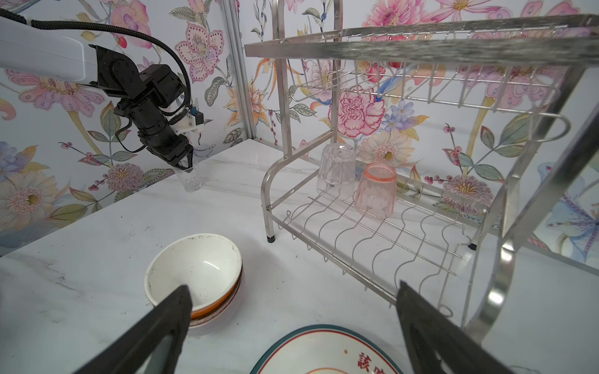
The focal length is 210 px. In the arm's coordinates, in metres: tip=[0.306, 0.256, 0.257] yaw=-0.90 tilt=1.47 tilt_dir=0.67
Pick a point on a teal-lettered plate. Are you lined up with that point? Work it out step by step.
Teal-lettered plate: pixel (321, 348)
Going straight down, the gripper lands: below the picture
Gap right in the picture ≈ 0.028 m
Gap up in the picture ≈ 0.062 m
Picture right, in the arm's axes = (cos(yaw), sin(yaw)) = (cos(-0.90), sin(-0.90)) = (0.622, -0.783)
Picture up, in the arm's axes = (-sin(yaw), cos(yaw)) = (0.783, 0.622)
Move = gap right · picture right + gap up · picture up = 0.028 · (0.622, -0.783) + 0.062 · (0.783, 0.622) = (0.066, 0.017) m
New position = tip + move = (0.306, 0.256) + (0.066, 0.017) = (0.372, 0.273) m
Distance to move = √(0.066² + 0.017²) = 0.068 m
Lined up (within 0.02 m)? 0.068 ≥ 0.02, so no
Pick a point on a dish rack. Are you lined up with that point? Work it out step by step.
Dish rack: pixel (518, 55)
Going straight down, the gripper lands: below the picture
Gap right in the picture ≈ 0.126 m
Gap up in the picture ≈ 0.072 m
Picture right, in the arm's axes = (cos(yaw), sin(yaw)) = (cos(-0.90), sin(-0.90)) = (0.622, -0.783)
Picture up, in the arm's axes = (-sin(yaw), cos(yaw)) = (0.783, 0.622)
Move = gap right · picture right + gap up · picture up = 0.126 · (0.622, -0.783) + 0.072 · (0.783, 0.622) = (0.135, -0.054) m
New position = tip + move = (0.306, 0.256) + (0.135, -0.054) = (0.441, 0.202) m
Distance to move = √(0.135² + (-0.054)²) = 0.145 m
Lined up (within 0.02 m)? 0.145 ≥ 0.02, so no
